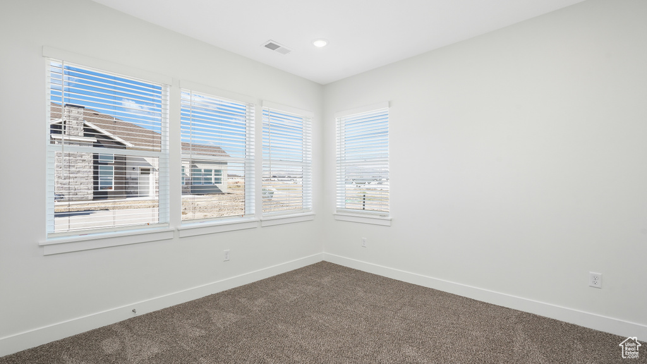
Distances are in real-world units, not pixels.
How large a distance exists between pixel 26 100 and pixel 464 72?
3875mm

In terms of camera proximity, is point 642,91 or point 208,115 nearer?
point 642,91

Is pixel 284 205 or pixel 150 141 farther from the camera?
pixel 284 205

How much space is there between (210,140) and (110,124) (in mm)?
928

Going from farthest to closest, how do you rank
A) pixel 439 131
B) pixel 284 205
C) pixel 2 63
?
pixel 284 205 → pixel 439 131 → pixel 2 63

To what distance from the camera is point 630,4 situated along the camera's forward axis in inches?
90.7

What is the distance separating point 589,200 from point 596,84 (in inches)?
37.8

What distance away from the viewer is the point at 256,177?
3.71 metres

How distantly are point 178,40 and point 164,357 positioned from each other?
9.29ft

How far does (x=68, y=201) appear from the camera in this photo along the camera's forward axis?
93.4 inches

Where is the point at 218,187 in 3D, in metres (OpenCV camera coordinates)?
(-1.19, 0.06, 3.36)

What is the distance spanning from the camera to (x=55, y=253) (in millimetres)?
2273

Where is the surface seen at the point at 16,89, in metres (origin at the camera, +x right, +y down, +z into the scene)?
(-2.23, -0.67, 2.15)

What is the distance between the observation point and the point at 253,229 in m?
3.65

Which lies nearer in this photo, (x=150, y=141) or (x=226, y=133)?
(x=150, y=141)

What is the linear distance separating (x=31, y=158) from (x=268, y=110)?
233 centimetres

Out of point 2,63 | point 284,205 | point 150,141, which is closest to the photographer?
point 2,63

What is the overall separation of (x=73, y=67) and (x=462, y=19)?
3.39m

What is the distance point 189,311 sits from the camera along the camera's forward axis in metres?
2.78

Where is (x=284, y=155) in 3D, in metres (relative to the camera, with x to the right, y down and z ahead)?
(-0.54, -0.37, 4.07)

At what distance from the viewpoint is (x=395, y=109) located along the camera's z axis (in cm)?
373

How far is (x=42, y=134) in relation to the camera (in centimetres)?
225

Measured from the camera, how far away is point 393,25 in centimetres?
283
